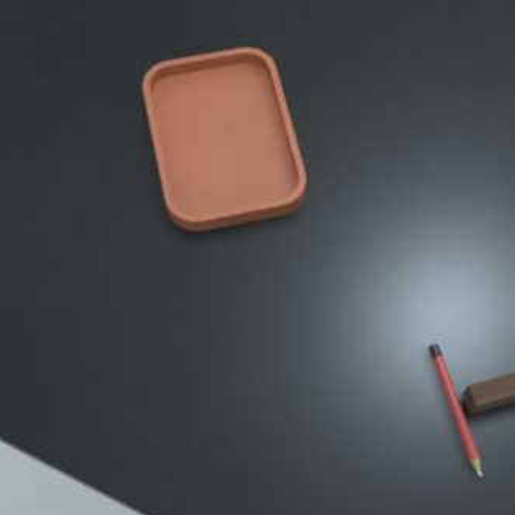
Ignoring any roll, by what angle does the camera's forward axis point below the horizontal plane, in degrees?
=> 64
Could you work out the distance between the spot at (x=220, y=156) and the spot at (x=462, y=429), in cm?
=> 29
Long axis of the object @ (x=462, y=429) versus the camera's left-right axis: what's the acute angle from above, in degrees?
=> 75
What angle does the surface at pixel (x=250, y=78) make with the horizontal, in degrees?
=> 0
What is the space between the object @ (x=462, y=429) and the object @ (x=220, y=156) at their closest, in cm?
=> 16
